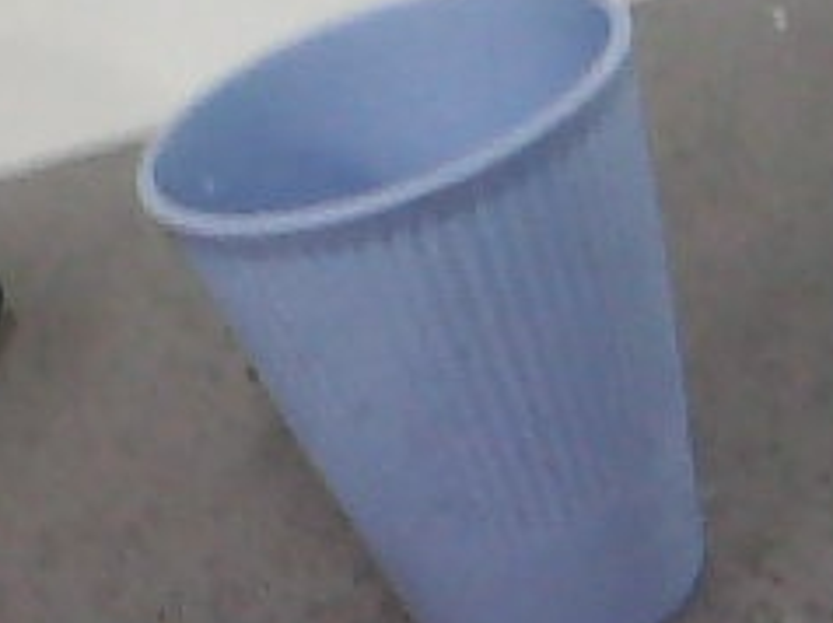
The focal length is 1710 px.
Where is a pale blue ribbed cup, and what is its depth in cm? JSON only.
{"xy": [414, 204], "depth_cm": 23.6}
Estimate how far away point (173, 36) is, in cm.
58.9
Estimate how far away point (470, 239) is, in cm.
24.1
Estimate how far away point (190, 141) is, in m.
0.290
